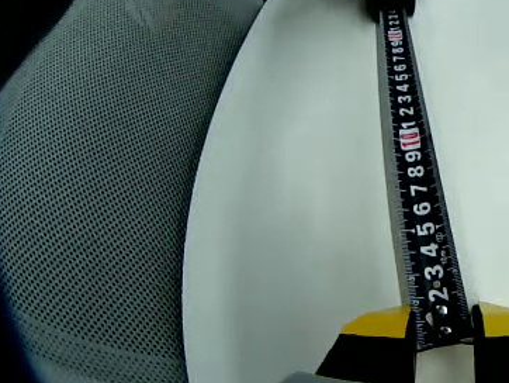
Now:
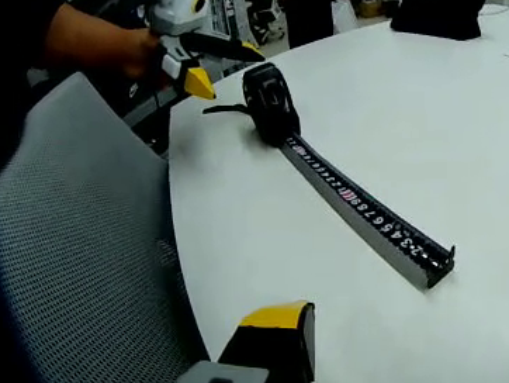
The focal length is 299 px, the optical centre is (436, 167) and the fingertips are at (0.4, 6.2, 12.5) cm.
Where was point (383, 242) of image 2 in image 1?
[401, 247]
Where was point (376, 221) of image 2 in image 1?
[417, 208]
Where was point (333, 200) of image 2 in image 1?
[386, 134]
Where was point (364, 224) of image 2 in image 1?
[398, 202]
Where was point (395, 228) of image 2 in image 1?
[435, 238]
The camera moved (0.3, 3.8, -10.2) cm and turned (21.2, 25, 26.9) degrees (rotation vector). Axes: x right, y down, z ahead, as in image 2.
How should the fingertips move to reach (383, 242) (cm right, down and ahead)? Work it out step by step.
Same point in image 1: (401, 247)
Lens distortion: small
Corrected for the turn = (401, 247) rotated by (-21.2, -25, -26.9) degrees = (323, 455)
Shift in y = 455 - 242 = 213 px
Pixels from centre = 455 - 167 = 288 px
Depth = (focal length × move down - pixels from centre × move ahead) / shift = (299 × 3.8 - 288 × (-10.2)) / 213 = (1136.2 - (-2937.6)) / 213 = 4073.8 / 213 = 19.1 cm
Right of the camera ≈ -3.5 cm
Down from the camera ≈ 5.0 cm
Offset = (right, down, depth) - fingertips = (-3.5, 5.0, 19.1) - (0.4, 6.2, 12.5) = (-3.9, -1.2, 6.6) cm
Between the fingers? no
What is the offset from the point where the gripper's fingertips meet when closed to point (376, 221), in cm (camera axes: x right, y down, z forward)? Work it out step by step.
Same point in image 1: (417, 208)
Lens distortion: small
Corrected for the turn = (417, 208) rotated by (-21.2, -25, -26.9) degrees = (322, 386)
Shift in y = 386 - 221 = 165 px
Pixels from centre = 386 - 167 = 219 px
Depth = (focal length × move down - pixels from centre × move ahead) / shift = (299 × 3.8 - 219 × (-10.2)) / 165 = (1136.2 - (-2233.8)) / 165 = 3370 / 165 = 20.4 cm
Right of the camera ≈ -4.2 cm
Down from the camera ≈ 3.8 cm
Offset = (right, down, depth) - fingertips = (-4.2, 3.8, 20.4) - (0.4, 6.2, 12.5) = (-4.6, -2.4, 7.9) cm
Between the fingers? no
